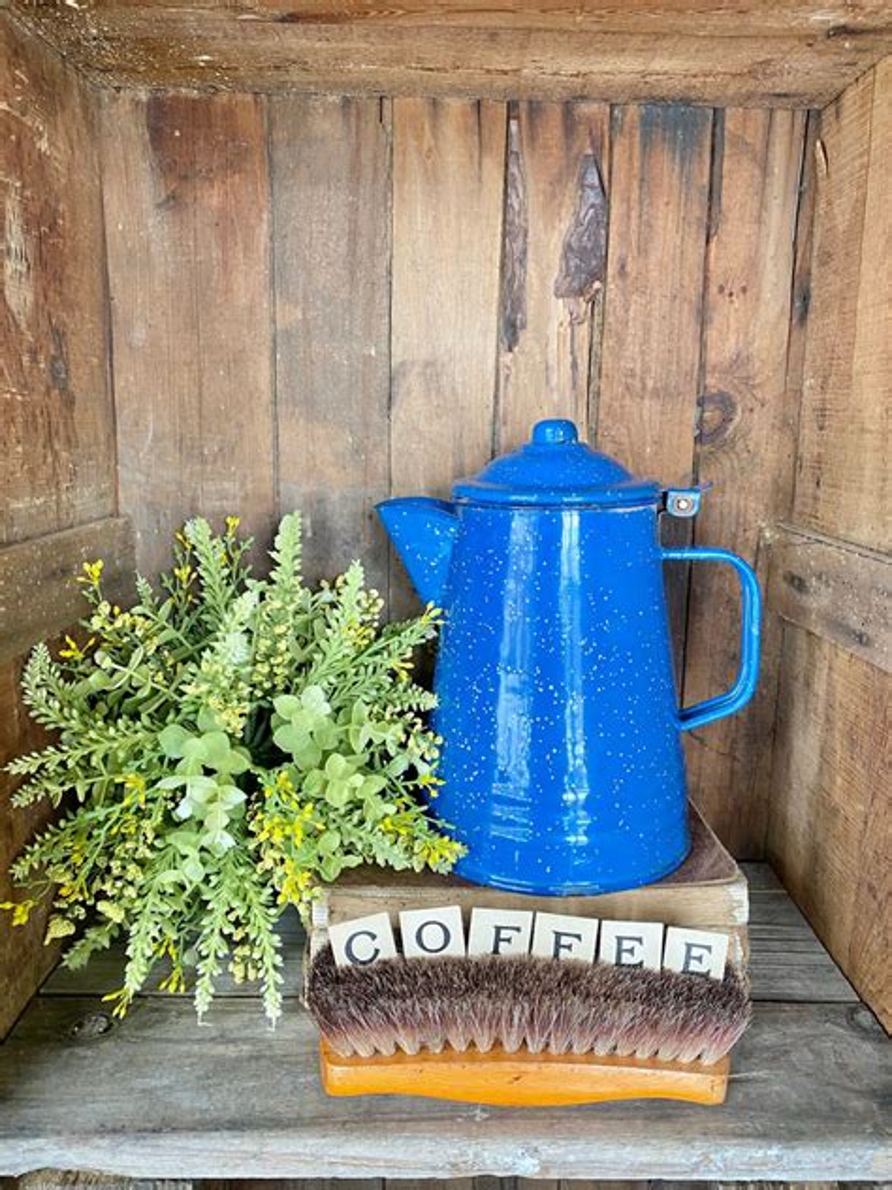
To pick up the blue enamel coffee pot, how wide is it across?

0.147 meters

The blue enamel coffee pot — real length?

0.212 meters

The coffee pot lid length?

0.093 meters

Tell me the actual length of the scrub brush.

0.182 meters

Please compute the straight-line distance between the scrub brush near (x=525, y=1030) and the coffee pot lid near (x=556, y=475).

0.244 meters

